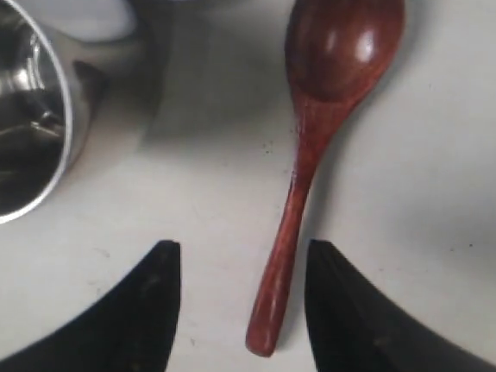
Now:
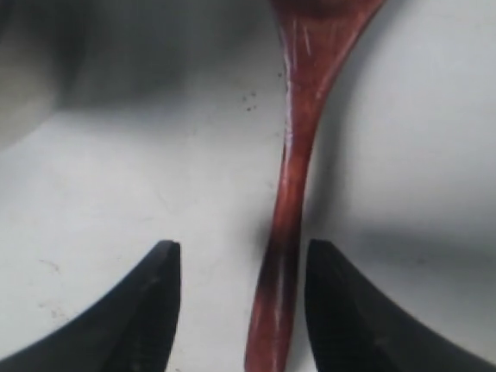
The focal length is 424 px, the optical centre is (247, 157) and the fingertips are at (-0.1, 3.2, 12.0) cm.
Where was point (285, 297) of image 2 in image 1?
[281, 289]
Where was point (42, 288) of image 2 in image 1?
[93, 270]
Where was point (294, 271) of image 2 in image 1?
[290, 270]
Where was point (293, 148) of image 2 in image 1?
[297, 185]
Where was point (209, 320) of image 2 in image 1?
[221, 304]
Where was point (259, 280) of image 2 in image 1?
[263, 276]
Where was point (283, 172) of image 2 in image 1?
[288, 200]
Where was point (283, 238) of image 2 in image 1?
[285, 247]
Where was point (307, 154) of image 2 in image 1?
[306, 189]
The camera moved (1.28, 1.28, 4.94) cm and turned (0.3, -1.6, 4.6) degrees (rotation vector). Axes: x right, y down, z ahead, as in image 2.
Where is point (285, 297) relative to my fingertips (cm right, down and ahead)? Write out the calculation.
Same point in image 1: (281, 289)
Lens distortion: small
Corrected for the turn = (281, 289) rotated by (-0.3, 1.6, -4.6) degrees = (304, 288)
Parallax in x = 304 − 285 = 19 px
Pixels from centre = 304 − 247 = 57 px
Depth = (focal length × move right − pixels from centre × move ahead) / parallax = (424 × 1.28 − 57 × 4.94) / 19 = (542.72 − 281.58) / 19 = 261.14 / 19 = 13.7 cm
Right of the camera = (x − centre x) × depth / focal length = (285 − 247) × 13.7 / 424 = 1.2 cm
Down from the camera = (y − centre y) × depth / focal length = (297 − 157) × 13.7 / 424 = 4.5 cm
From the fingertips = (right, down, depth) − fingertips = (1.2, 4.5, 13.7) − (-0.1, 3.2, 12.0) = (1.3, 1.3, 1.7) cm
Would the fingertips close on that exact spot? maybe
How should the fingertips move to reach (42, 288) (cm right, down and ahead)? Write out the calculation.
Same point in image 1: (93, 270)
Lens distortion: small
Corrected for the turn = (93, 270) rotated by (-0.3, 1.6, -4.6) degrees = (116, 283)
Parallax in x = 116 − 42 = 74 px
Pixels from centre = 116 − 247 = -131 px
Depth = (focal length × move right − pixels from centre × move ahead) / parallax = (424 × 1.28 − (-131) × 4.94) / 74 = (542.72 − (-647.14)) / 74 = 1189.86 / 74 = 16.1 cm
Right of the camera = (x − centre x) × depth / focal length = (42 − 247) × 16.1 / 424 = -7.8 cm
Down from the camera = (y − centre y) × depth / focal length = (288 − 157) × 16.1 / 424 = 5.0 cm
From the fingertips = (right, down, depth) − fingertips = (-7.8, 5.0, 16.1) − (-0.1, 3.2, 12.0) = (-7.7, 1.8, 4.1) cm
Would the fingertips close on that exact spot? no
